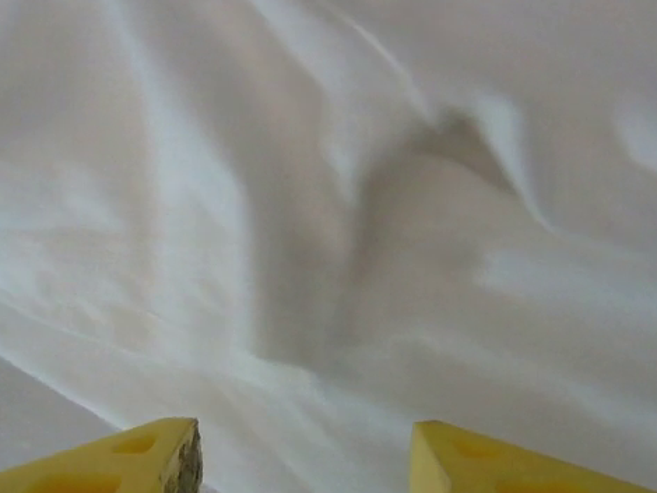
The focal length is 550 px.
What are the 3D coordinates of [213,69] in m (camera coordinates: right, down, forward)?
(-0.032, -0.049, 0.149)

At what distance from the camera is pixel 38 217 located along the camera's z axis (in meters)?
0.174

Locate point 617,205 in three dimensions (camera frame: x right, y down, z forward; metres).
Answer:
(0.064, -0.009, 0.125)

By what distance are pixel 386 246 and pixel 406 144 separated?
1.02 inches

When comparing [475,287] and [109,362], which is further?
[109,362]

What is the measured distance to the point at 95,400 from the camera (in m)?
0.178

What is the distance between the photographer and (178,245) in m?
0.159

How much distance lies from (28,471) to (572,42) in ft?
0.429

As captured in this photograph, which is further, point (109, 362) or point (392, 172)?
point (109, 362)

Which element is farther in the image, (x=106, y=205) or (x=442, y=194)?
(x=106, y=205)

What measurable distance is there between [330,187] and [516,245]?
0.156 ft

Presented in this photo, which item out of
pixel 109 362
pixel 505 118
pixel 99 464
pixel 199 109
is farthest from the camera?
pixel 109 362

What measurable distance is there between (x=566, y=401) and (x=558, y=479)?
0.217ft

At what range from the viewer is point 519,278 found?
133 mm

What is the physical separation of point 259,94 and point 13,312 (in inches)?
4.61

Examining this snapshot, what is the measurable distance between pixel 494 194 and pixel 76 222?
4.91 inches

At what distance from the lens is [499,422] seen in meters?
0.138

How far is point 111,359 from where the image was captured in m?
0.173

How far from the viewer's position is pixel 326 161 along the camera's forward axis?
0.468 feet

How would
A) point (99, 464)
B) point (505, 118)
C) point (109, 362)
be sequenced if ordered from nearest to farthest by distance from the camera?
point (99, 464), point (505, 118), point (109, 362)

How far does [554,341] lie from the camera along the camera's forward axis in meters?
0.132

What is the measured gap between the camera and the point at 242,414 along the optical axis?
0.160 m

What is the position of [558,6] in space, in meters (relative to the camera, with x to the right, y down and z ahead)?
(0.051, -0.053, 0.123)
